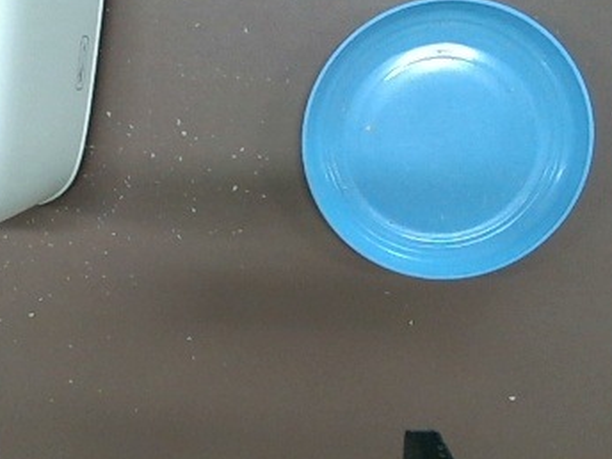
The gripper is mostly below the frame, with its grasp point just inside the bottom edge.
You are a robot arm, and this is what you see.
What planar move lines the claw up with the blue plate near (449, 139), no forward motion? Right: 6.1in / up: 2.5in
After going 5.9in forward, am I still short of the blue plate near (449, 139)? Yes
